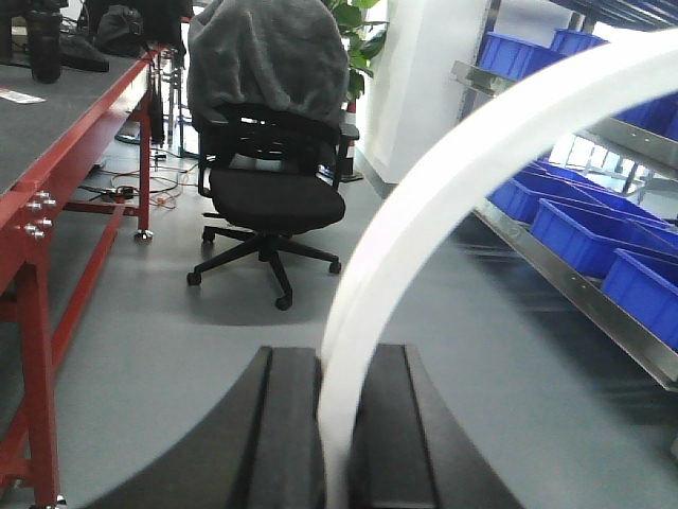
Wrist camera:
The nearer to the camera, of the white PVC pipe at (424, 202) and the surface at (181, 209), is the white PVC pipe at (424, 202).
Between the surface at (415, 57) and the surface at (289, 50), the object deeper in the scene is the surface at (415, 57).
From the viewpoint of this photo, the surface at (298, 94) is 2.13m away.
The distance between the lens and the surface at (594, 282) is 1.83m.
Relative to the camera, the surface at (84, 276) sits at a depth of 1.73m.
